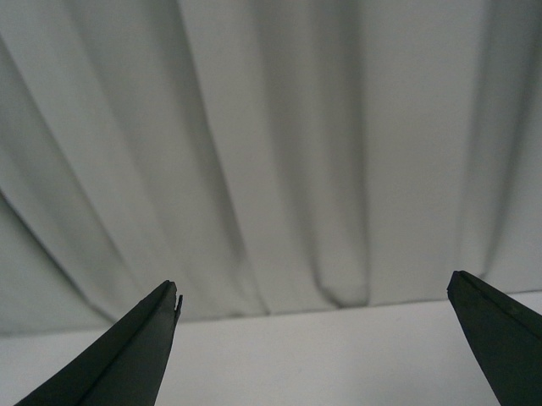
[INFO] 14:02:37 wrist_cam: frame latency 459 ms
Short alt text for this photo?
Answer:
Gripper facing a pale curtain above a white surface
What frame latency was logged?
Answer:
459 ms
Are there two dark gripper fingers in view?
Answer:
Yes, there are.
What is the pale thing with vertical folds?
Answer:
A curtain
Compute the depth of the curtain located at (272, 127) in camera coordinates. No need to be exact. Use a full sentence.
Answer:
The distance from the camera to the curtain located at (272, 127) is 264 millimeters.
